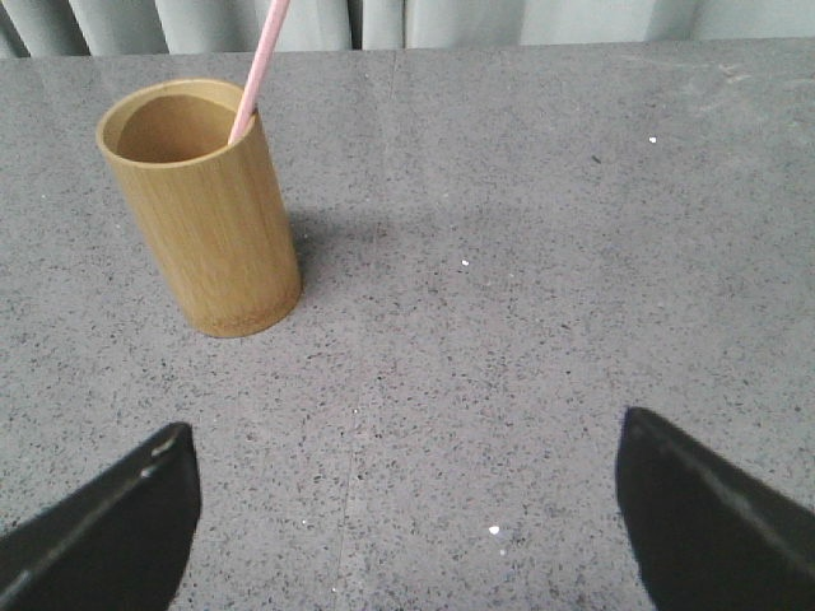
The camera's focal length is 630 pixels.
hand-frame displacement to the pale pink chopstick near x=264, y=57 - Left: 7.0cm; up: 6.9cm; forward: 21.6cm
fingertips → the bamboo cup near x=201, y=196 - 22.4cm
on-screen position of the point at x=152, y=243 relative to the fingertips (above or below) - Above
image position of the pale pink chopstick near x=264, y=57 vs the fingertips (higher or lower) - Higher
